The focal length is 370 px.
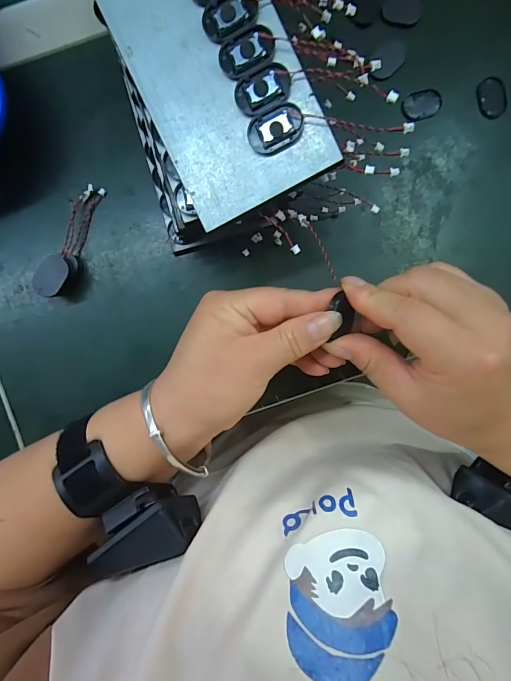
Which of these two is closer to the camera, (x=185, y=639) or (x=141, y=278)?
(x=185, y=639)

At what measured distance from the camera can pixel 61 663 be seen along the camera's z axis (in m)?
0.182

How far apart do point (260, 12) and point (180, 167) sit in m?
0.084

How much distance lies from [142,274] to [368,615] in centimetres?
24.9

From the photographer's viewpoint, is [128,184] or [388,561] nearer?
[388,561]

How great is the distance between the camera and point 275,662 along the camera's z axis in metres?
0.160

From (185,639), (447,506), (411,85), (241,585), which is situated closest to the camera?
(185,639)

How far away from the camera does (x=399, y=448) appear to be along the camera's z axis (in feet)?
0.949

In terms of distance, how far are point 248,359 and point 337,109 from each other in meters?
0.203

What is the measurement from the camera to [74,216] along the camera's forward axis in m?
0.266

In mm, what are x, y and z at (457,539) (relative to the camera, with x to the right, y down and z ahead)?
(105, 103, 191)

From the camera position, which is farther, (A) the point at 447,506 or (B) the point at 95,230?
(B) the point at 95,230

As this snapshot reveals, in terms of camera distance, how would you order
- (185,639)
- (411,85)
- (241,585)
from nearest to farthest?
(185,639) < (241,585) < (411,85)

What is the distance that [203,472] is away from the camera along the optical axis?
0.221 m

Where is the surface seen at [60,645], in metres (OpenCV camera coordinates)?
(-0.100, 0.156, 0.189)

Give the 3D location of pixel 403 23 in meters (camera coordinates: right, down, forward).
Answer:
(0.109, -0.232, 0.270)

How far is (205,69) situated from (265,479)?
23.8cm

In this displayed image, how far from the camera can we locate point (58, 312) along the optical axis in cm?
27.5

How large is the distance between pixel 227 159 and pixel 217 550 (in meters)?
0.207

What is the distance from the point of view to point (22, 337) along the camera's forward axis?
275 mm

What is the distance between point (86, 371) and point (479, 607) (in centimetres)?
27.8

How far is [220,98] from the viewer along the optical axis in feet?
0.620

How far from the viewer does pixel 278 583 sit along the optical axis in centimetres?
18.2
